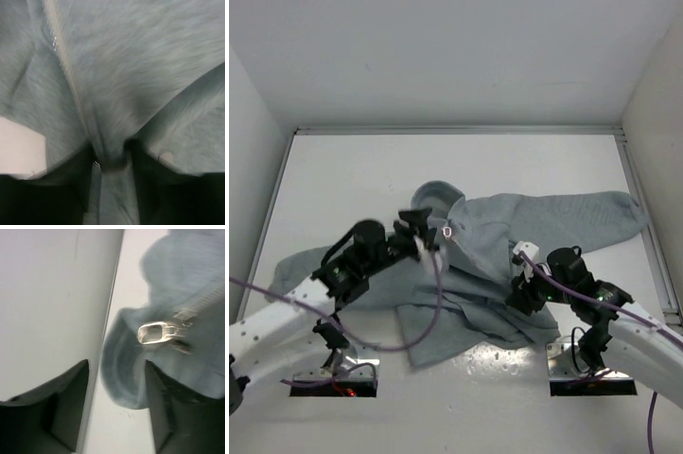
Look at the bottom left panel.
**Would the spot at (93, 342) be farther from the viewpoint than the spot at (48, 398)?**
Yes

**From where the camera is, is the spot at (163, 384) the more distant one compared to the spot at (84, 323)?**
No

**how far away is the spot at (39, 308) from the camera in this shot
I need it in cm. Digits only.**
64.2

